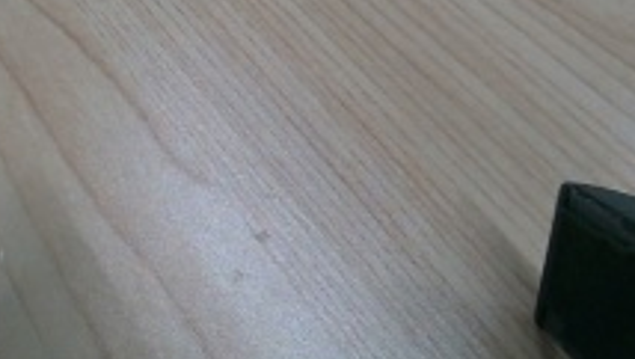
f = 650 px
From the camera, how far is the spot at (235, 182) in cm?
10.9 cm
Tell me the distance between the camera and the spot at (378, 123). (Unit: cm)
11.8 cm
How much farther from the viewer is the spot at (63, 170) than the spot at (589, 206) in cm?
2.1 cm
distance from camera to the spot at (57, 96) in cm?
11.1 cm
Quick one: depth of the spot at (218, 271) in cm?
10.1 cm
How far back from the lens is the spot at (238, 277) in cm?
10.1 cm
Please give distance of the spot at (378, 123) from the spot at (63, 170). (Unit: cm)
5.6 cm
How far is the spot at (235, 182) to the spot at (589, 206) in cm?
5.2 cm
